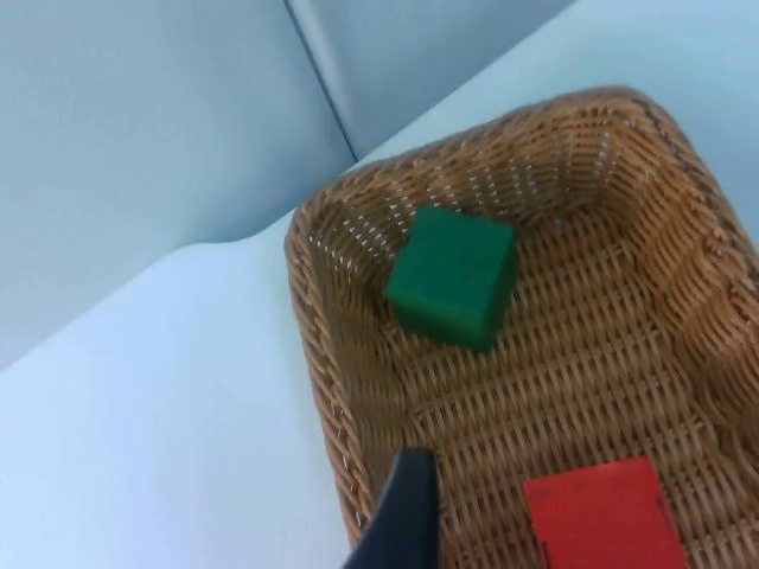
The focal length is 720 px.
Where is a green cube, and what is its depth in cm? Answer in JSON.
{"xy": [452, 283], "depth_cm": 33.4}
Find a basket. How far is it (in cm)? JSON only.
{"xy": [625, 355], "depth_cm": 35.4}
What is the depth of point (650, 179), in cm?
35.0
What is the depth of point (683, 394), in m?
0.340
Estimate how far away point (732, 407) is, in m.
0.320
